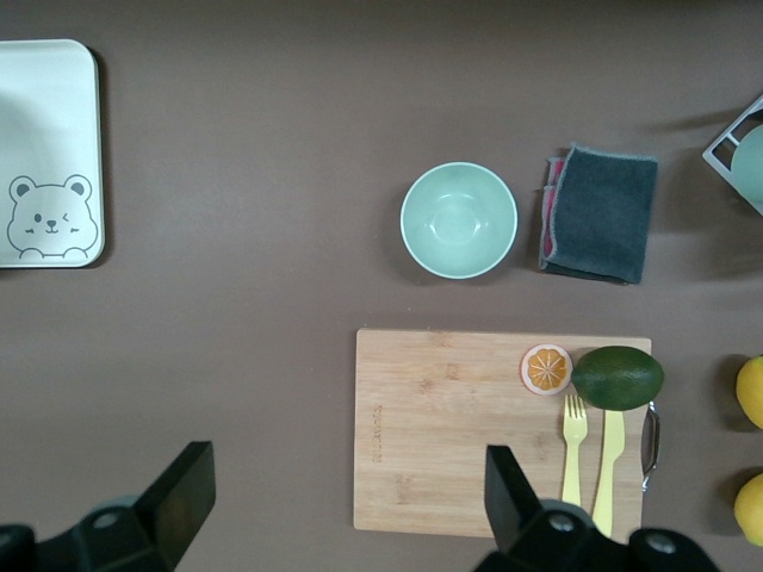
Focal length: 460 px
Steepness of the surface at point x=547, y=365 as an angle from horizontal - 1°
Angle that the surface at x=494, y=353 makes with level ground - 2°
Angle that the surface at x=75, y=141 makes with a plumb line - 89°
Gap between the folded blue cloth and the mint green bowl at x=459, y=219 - 0.035 m
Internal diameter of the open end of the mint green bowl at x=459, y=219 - 0.111 m
